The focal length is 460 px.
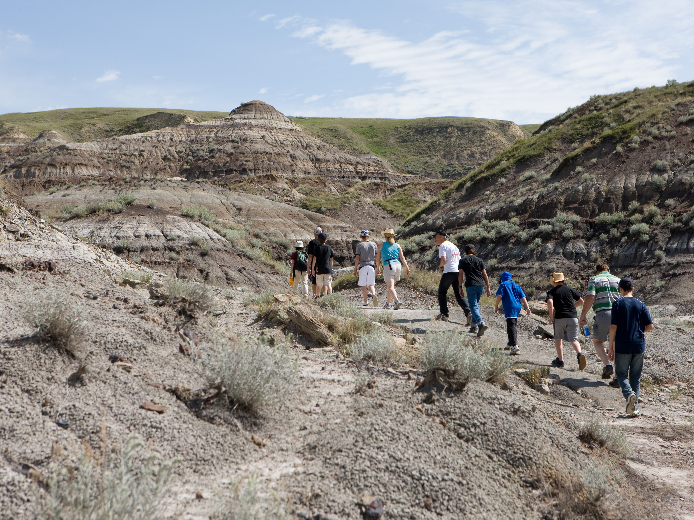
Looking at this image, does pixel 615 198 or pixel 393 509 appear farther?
pixel 615 198

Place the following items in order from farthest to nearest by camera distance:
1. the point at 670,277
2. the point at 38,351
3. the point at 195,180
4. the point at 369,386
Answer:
the point at 195,180 > the point at 670,277 > the point at 369,386 > the point at 38,351

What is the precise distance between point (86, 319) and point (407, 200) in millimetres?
56830

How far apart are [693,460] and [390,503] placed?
385 cm

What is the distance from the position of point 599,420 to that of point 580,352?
247cm

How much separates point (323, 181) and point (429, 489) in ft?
210

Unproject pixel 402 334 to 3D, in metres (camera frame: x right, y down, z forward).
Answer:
(0.96, 1.29, 8.01)

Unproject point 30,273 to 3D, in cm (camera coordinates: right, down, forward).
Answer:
(-458, 19, 670)

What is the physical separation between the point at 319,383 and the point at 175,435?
181 centimetres

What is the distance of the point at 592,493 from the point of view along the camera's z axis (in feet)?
11.6

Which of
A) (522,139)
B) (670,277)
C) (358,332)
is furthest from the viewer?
(522,139)

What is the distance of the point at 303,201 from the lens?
54.3 meters

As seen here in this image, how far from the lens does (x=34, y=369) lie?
3.78 meters

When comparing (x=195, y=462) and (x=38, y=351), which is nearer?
(x=195, y=462)

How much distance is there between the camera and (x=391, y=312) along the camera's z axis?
31.6ft

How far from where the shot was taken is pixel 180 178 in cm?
4408

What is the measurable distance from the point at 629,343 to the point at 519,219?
766 inches

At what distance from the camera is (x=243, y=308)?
26.7ft

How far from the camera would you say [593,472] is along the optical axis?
3.70m

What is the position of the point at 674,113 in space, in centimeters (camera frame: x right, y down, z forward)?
(1839, -820, 2580)

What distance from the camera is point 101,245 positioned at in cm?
2437

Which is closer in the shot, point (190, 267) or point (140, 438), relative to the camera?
point (140, 438)

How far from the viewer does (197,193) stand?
36744 mm
